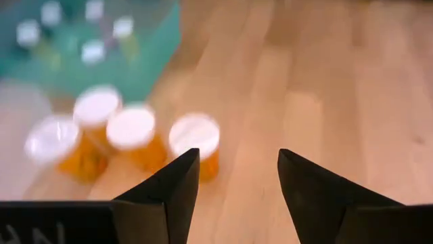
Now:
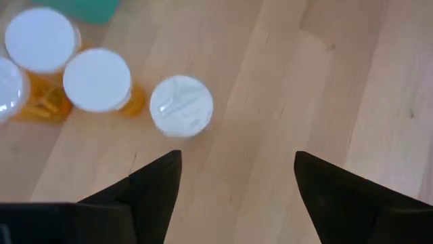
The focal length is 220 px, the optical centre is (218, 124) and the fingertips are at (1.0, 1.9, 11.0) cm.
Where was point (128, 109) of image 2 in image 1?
[152, 155]
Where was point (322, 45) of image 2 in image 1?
[310, 99]
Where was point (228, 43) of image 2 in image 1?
[231, 105]
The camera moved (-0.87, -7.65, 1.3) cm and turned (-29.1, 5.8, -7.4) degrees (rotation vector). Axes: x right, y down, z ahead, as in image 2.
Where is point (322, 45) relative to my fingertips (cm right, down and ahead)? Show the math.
Match in image 1: (310, 99)
Lens distortion: small
Without the rotation = (310, 99) rotated by (29.1, -5.8, 7.4) degrees = (310, -15)
Shift in y = -15 - 45 = -60 px
Pixels from centre = -15 - 124 = -139 px
Depth = (focal length * move down - pixels from centre * move ahead) / shift = (220 * (-7.65) - (-139) * 1.3) / (-60) = (-1683 - (-180.7)) / (-60) = -1502.3 / (-60) = 25.0 cm
Right of the camera = (x - centre x) * depth / focal length = (322 - 218) * 25.0 / 220 = 11.8 cm
Down from the camera = (y - centre y) * depth / focal length = (45 - 124) * 25.0 / 220 = -9.0 cm
Offset = (right, down, depth) - fingertips = (11.8, -9.0, 25.0) - (1.0, 1.9, 11.0) = (10.8, -10.9, 14.0) cm
Between the fingers? no
